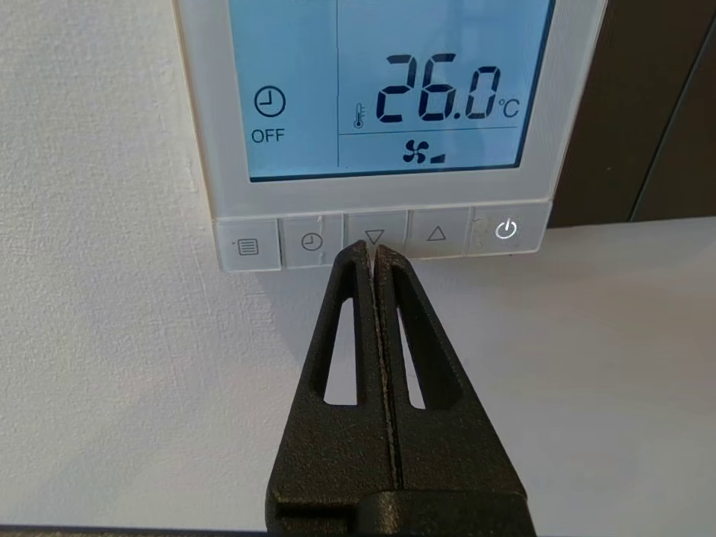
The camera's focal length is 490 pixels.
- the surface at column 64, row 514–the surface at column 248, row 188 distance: 168 millimetres
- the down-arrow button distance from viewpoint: 121 millimetres
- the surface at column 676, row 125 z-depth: 125 millimetres
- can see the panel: Yes
